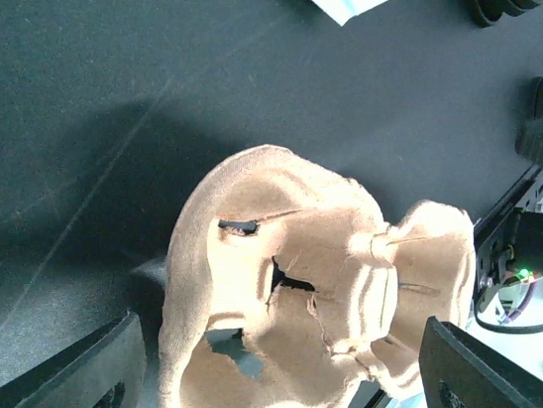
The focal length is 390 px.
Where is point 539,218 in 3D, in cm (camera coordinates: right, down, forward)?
(27.0, 1.5, 38.2)

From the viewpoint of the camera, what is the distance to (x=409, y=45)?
258mm

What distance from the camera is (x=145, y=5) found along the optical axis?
0.137m

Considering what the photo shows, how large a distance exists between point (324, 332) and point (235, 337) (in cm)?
4.0

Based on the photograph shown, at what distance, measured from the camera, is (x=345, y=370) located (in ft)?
0.550

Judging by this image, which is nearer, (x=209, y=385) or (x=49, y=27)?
(x=49, y=27)

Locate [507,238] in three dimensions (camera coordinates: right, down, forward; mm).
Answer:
(241, 35, 387)

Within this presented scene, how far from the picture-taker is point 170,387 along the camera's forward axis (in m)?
0.105

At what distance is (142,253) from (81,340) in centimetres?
6.8

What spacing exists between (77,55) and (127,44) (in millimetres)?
17

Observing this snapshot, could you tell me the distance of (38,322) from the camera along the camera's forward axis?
122 millimetres

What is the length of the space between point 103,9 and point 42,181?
0.194 ft

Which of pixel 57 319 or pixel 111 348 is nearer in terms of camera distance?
pixel 111 348

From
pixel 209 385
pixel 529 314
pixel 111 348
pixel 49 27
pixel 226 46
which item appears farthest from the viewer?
pixel 529 314

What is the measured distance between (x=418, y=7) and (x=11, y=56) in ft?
0.814

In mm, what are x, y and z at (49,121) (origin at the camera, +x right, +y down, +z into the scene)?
(-68, -25, 120)

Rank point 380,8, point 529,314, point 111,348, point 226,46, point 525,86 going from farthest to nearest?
point 529,314 > point 525,86 > point 380,8 > point 226,46 > point 111,348

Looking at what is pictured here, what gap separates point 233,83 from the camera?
0.165 metres

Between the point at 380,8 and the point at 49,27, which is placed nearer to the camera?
the point at 49,27

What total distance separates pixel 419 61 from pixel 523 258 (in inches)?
9.70

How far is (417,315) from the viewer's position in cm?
24.9

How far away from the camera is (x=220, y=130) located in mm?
162

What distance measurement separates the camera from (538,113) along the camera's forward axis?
436 millimetres
